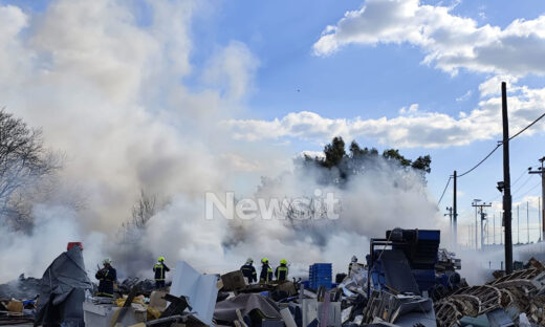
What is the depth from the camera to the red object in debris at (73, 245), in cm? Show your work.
Opposite edges: (66, 246), (82, 245)
Physical span parallel to the image plane ≈ 35.5 cm
Span in pixels = √((82 − 66)² + (246 − 245)²) = 16 px
Focal length ≈ 550 px
Depth = focal length × physical span / span in pixels = 550 × 35.5 / 16 = 1220.3 cm
